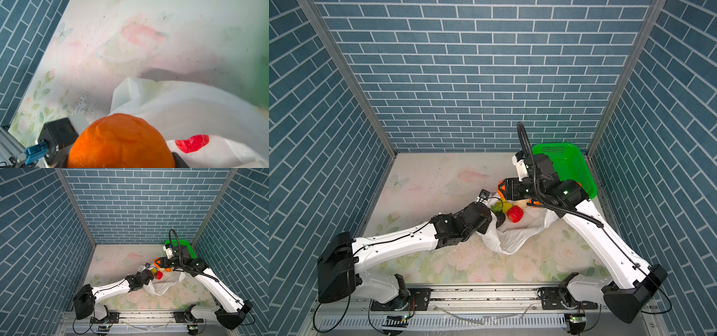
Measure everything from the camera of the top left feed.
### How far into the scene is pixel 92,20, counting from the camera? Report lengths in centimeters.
60.0 cm

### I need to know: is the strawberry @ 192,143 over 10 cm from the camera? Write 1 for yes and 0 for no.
1

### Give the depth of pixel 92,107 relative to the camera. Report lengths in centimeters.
46.9 cm

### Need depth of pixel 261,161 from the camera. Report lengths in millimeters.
306 mm

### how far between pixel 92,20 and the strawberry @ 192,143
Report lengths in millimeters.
573 mm

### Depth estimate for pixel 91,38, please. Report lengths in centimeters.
56.7 cm

